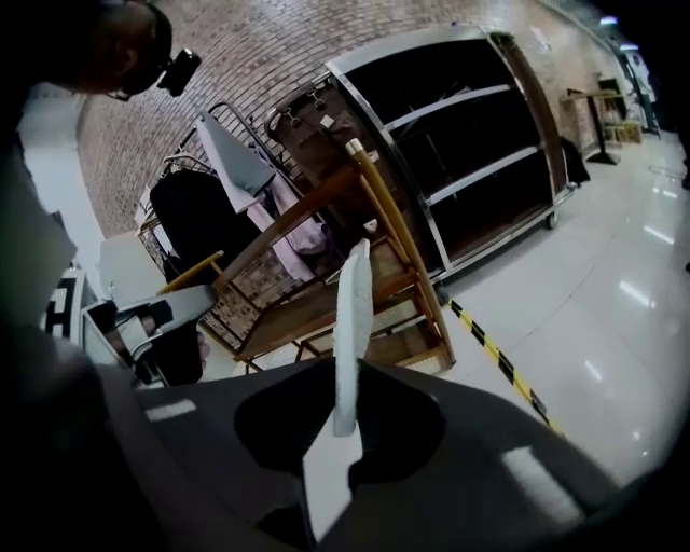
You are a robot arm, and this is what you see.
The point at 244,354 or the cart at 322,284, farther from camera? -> The cart at 322,284 is farther.
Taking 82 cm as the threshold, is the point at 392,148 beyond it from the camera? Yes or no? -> No.
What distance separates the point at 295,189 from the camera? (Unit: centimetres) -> About 62.0 cm from the camera.
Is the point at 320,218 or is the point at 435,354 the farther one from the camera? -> The point at 320,218 is farther.
